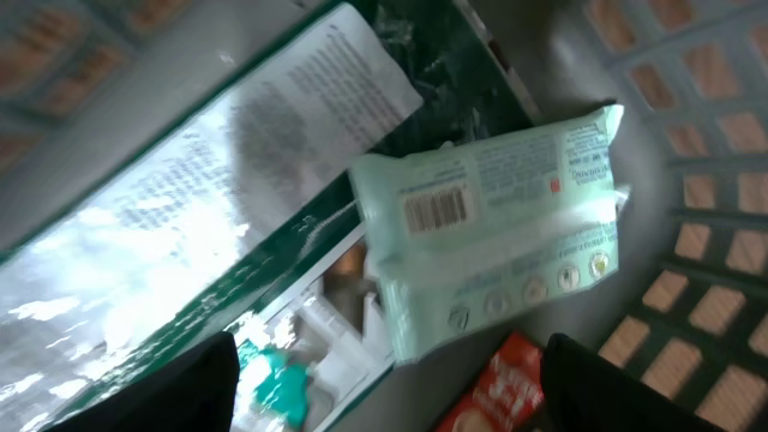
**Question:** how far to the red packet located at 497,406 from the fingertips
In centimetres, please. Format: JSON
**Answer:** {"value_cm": 12.3}

